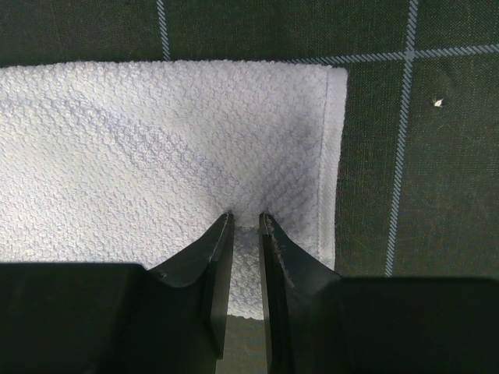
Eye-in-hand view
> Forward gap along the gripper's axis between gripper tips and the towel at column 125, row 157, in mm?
about 24 mm
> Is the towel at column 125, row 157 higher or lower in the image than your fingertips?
higher
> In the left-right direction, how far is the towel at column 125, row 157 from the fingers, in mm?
left 59 mm
